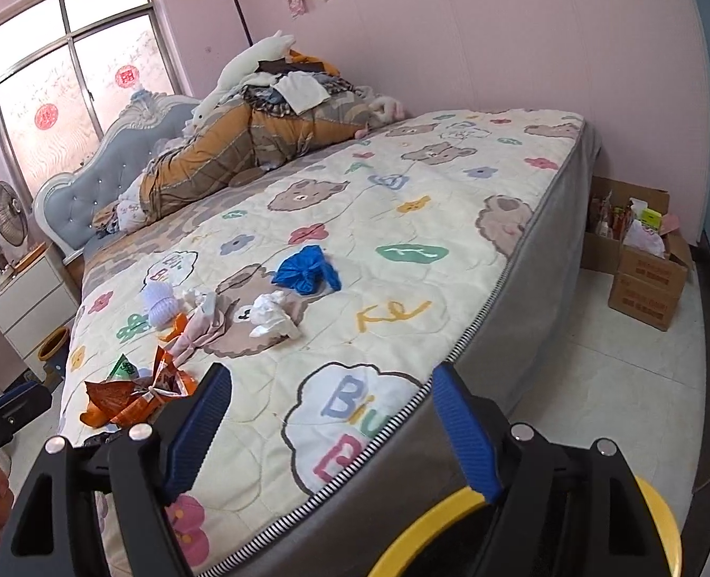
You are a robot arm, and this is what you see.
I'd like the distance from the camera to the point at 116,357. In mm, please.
409 millimeters
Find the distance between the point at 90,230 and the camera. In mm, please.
1547 millimeters
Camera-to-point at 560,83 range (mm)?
990 millimeters
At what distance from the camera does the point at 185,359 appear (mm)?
380 millimeters
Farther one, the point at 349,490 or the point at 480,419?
The point at 349,490
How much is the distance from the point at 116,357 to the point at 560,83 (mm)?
1735 millimeters
